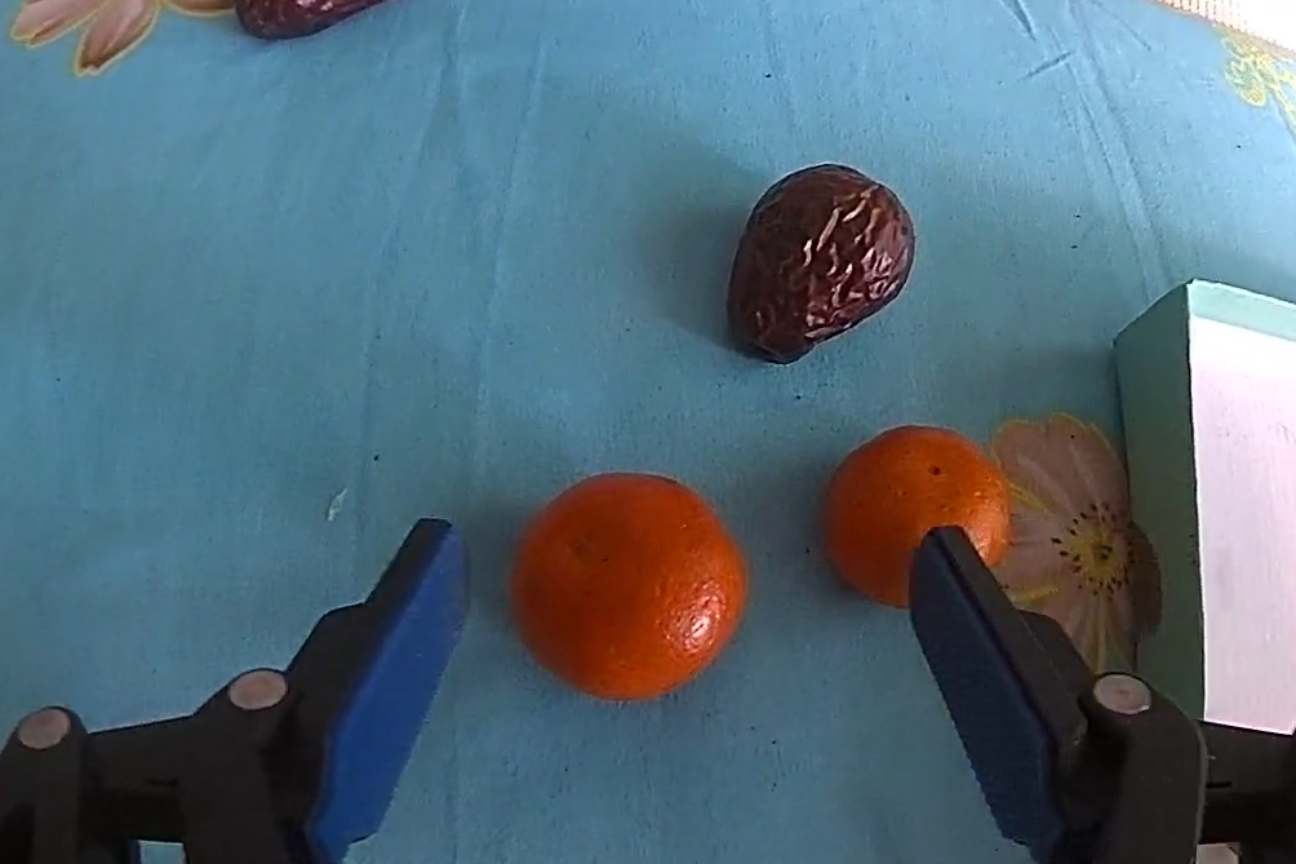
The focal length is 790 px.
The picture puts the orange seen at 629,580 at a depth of 11.5 cm.
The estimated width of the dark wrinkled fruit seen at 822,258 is 4.2 cm.
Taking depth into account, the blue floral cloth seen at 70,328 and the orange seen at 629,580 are 13.6 cm apart.
